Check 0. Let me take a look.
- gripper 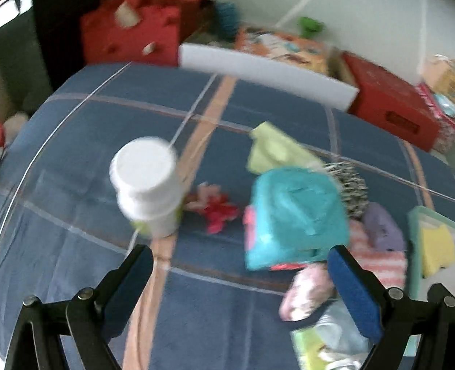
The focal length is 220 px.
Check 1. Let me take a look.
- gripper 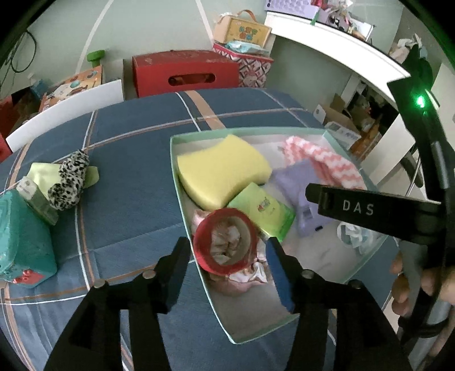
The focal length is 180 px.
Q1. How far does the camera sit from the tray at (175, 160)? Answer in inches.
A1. I'd say 7.5 inches.

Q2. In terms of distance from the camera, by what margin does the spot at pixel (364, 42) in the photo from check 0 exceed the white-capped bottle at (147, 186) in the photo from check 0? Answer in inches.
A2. Roughly 15.1 inches.

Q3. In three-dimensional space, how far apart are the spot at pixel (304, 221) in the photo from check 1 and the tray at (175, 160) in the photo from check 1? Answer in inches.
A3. Straight line: 6.2 inches.

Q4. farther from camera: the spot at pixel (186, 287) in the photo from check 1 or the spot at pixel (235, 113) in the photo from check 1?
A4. The spot at pixel (235, 113) in the photo from check 1.

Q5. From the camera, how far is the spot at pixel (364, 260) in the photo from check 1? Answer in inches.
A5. Depth: 6.5 inches.

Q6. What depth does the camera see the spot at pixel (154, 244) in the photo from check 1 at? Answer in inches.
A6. It's roughly 6.3 inches from the lens.

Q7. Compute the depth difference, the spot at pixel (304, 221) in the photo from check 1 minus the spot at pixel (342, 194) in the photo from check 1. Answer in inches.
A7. About 3.2 inches further away.

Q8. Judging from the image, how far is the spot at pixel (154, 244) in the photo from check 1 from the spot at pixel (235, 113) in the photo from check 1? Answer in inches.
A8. Straight line: 11.0 inches.

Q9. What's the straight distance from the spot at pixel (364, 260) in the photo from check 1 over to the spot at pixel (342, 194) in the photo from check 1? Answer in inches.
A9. 6.2 inches

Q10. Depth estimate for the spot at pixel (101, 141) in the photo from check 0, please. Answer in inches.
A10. Roughly 11.0 inches.

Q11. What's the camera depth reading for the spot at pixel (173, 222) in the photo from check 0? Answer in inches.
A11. Close to 8.3 inches.

